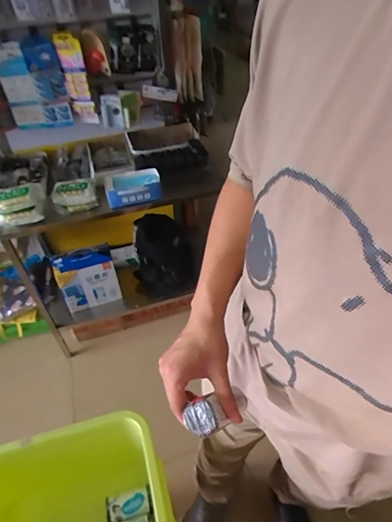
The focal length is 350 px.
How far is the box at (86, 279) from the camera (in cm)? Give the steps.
Edge pixels: (58, 286), (115, 269)
Real span ≈ 25.9 cm
Span in the image = sqrt((115 - 58)^2 + (286 - 269)^2) = 59 px
Distance = focal length * real span / span in the image = 350 * 25.9 / 59 = 153.6 cm
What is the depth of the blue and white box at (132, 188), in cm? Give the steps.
Edge pixels: (105, 193), (160, 182)
Real span ≈ 20.2 cm
Span in the image = sqrt((160 - 105)^2 + (193 - 182)^2) = 56 px
Distance = focal length * real span / span in the image = 350 * 20.2 / 56 = 126.2 cm
